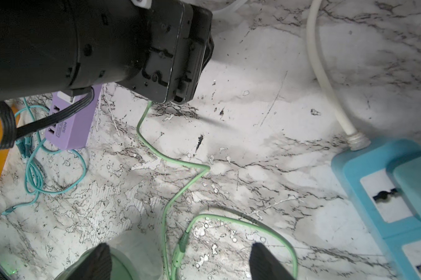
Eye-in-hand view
<question>Exercise: find the lateral displacement from the fingertips to the blue power strip @ (406, 217).</question>
<answer>The arm's lateral step to align the jaws with the blue power strip @ (406, 217) is 0.158 metres right.</answer>
<question>What's the depth to the blue power strip @ (406, 217)?</question>
<answer>The blue power strip @ (406, 217) lies at roughly 0.147 metres from the camera.</answer>
